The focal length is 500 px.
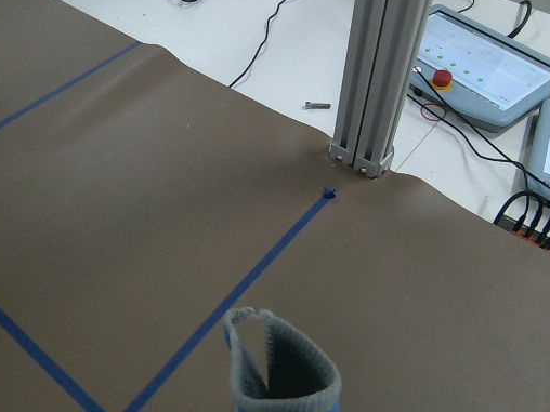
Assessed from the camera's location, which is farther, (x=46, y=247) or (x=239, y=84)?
(x=239, y=84)

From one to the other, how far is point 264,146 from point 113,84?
0.804 feet

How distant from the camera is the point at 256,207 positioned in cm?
56.2

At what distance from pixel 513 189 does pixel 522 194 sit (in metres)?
0.028

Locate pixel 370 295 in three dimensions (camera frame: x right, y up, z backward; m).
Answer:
(0.094, -0.088, -0.493)

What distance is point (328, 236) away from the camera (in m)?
0.537

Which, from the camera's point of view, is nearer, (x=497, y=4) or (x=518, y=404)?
(x=518, y=404)

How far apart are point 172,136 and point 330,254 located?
259mm

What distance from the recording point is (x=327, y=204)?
565 mm

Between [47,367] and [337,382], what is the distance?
1.174 feet

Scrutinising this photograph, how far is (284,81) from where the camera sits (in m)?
0.878

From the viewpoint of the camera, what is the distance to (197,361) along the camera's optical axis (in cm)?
44.6

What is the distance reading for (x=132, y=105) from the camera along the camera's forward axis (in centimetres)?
67.1

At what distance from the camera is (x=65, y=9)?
82.4 cm

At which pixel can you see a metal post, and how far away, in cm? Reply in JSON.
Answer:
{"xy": [383, 62], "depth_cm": 48.0}

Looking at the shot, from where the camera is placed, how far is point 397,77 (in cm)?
48.1

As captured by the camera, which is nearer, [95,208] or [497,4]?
[95,208]

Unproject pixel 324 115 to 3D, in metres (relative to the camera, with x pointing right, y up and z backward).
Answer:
(0.080, 0.148, -0.820)
